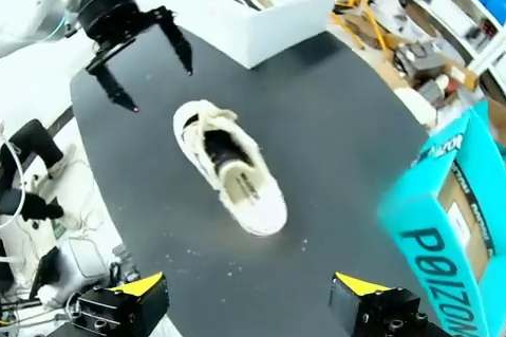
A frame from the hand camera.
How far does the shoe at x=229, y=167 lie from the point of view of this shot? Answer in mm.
293
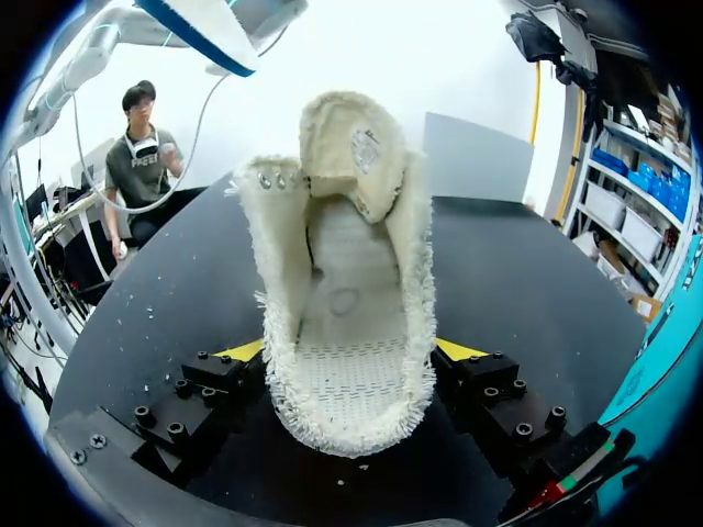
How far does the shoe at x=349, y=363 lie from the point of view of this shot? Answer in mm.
109
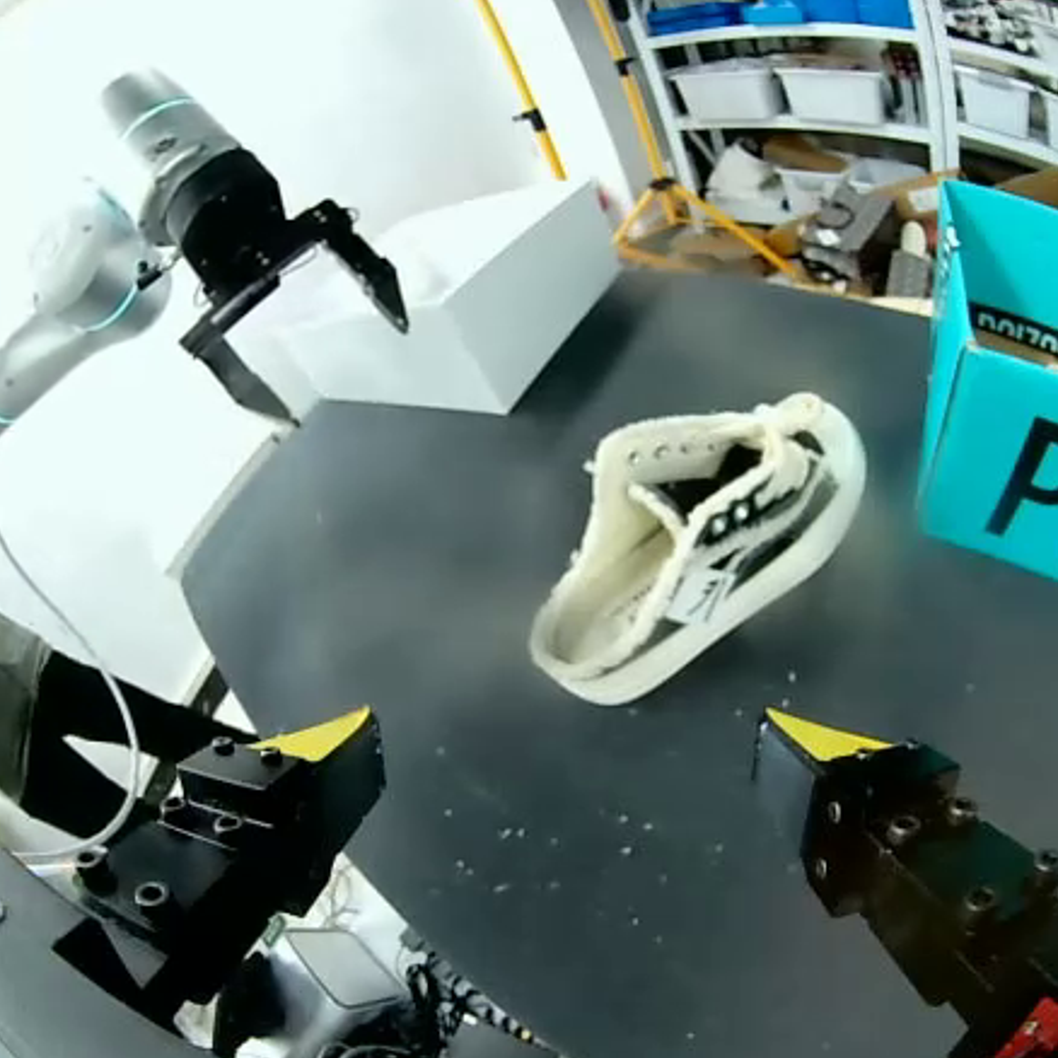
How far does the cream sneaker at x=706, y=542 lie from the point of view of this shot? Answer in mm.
254
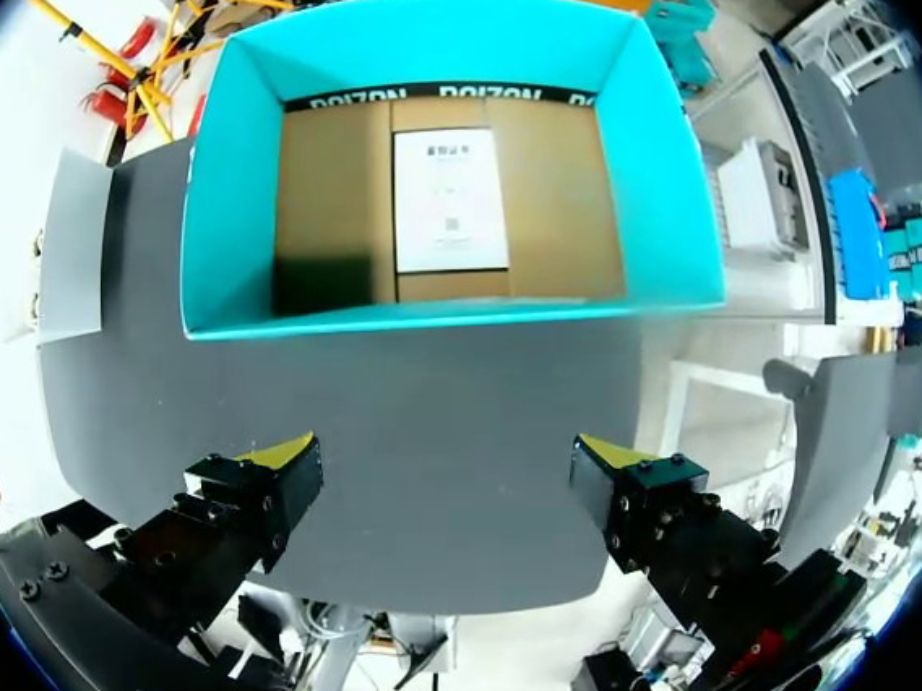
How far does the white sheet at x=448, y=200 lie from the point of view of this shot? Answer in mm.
346
